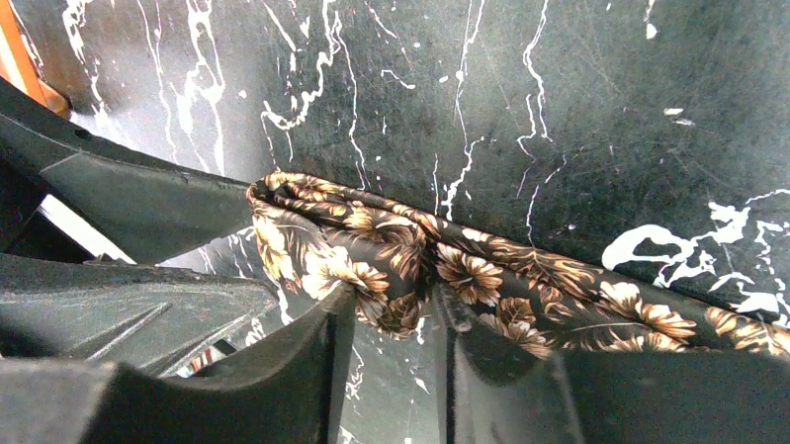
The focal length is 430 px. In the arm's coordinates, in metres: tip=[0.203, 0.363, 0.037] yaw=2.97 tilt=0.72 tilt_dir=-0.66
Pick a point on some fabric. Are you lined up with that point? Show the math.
Fabric: pixel (340, 234)
Going straight down, the gripper lands at: (390, 292)
Gap right in the image ≈ -0.017 m
Gap up in the image ≈ 0.020 m
Image right, in the arm's axes = (cos(yaw), sin(yaw)) = (cos(2.97), sin(2.97)) = (-0.985, 0.171)
Image up, in the arm's axes = (-sin(yaw), cos(yaw)) = (-0.171, -0.985)
Move = gap right × image right + gap up × image up = -0.017 × (-0.985, 0.171) + 0.020 × (-0.171, -0.985) = (0.013, -0.023) m
New position = tip + move = (0.203, 0.363) + (0.013, -0.023) = (0.216, 0.340) m
Length of the move = √(0.013² + (-0.023)²) = 0.026 m
Lined up (within 0.02 m)? 0.026 ≥ 0.02, so no
